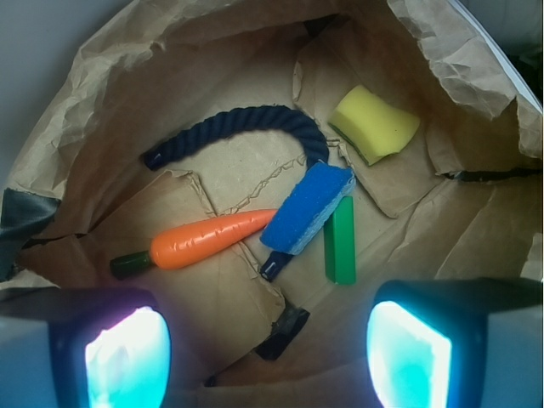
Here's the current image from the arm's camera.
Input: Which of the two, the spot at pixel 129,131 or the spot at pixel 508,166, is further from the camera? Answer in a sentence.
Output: Looking at the spot at pixel 129,131 and the spot at pixel 508,166, the one further back is the spot at pixel 129,131.
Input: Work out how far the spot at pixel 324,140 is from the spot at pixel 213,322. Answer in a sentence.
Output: distance from the spot at pixel 324,140 to the spot at pixel 213,322 is roughly 6.4in
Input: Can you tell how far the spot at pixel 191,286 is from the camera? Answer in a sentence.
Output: The range from the camera to the spot at pixel 191,286 is 8.5in.
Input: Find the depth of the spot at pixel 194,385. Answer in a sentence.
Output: The spot at pixel 194,385 has a depth from the camera of 8.4in.
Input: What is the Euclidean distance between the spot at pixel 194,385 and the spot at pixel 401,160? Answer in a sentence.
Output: The straight-line distance between the spot at pixel 194,385 and the spot at pixel 401,160 is 9.4in.
